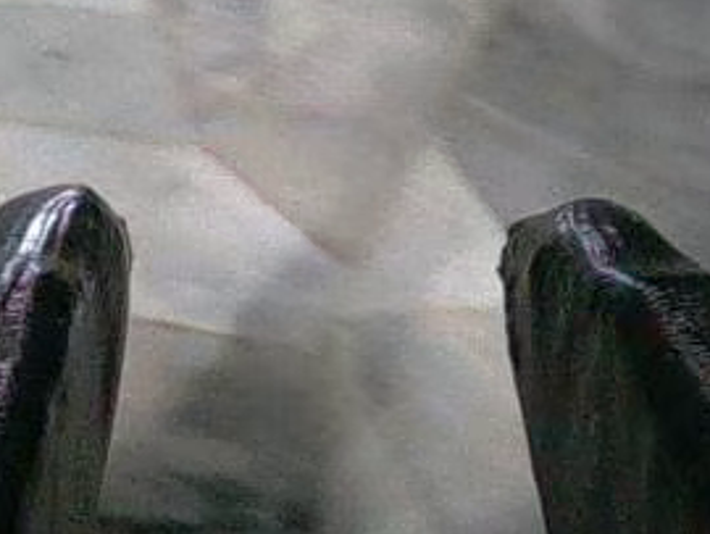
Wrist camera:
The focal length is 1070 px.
Operator: I want the one farther from the camera, the spot at pixel [6, 238] or the spot at pixel [372, 206].
Robot: spot at pixel [372, 206]
Operator: The spot at pixel [266, 464] and the spot at pixel [298, 64]: which is further from the camera?
Robot: spot at pixel [298, 64]
Operator: Which object lies further away from the lens, the spot at pixel [148, 532] or the spot at pixel [637, 193]?
Robot: spot at pixel [637, 193]
